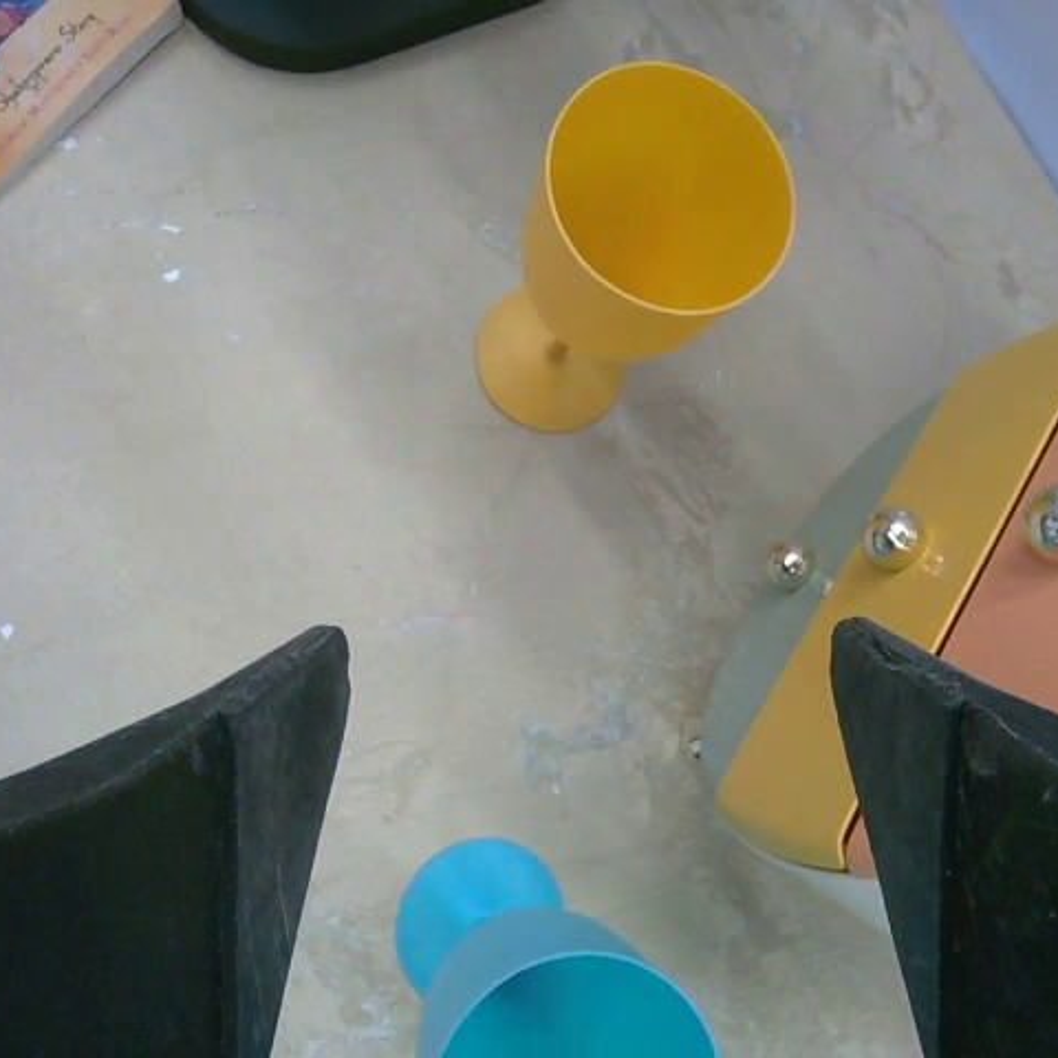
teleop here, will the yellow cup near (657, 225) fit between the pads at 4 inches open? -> Yes
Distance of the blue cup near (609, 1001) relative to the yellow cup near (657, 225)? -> Around 27 centimetres
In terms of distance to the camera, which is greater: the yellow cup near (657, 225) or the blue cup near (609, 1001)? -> The yellow cup
